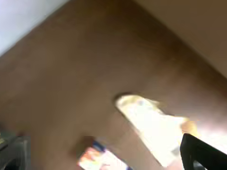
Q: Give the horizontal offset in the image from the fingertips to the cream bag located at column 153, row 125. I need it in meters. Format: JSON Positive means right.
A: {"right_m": 0.145}
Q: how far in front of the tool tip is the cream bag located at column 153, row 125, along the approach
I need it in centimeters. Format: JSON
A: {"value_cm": 29.7}
